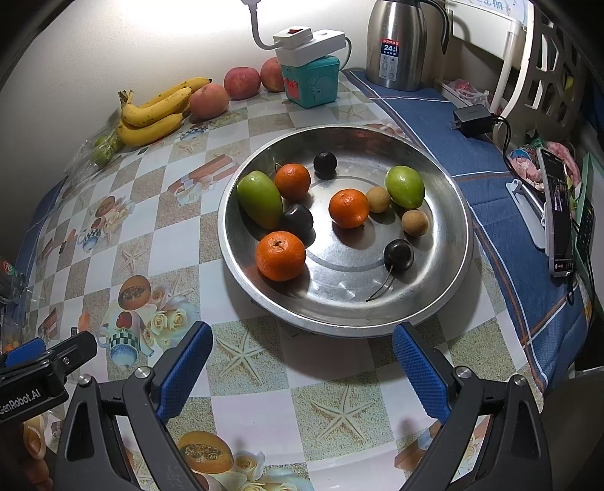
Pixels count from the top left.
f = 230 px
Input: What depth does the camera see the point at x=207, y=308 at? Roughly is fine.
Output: Roughly 8 inches.
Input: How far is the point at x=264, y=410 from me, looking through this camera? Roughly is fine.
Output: Roughly 6 inches.
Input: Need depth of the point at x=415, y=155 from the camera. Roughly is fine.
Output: Roughly 9 inches.
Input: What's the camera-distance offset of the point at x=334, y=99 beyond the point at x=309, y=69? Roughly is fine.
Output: Roughly 3 inches.
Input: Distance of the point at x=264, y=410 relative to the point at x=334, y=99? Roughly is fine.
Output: Roughly 18 inches.
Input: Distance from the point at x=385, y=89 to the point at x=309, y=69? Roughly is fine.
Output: Roughly 8 inches.
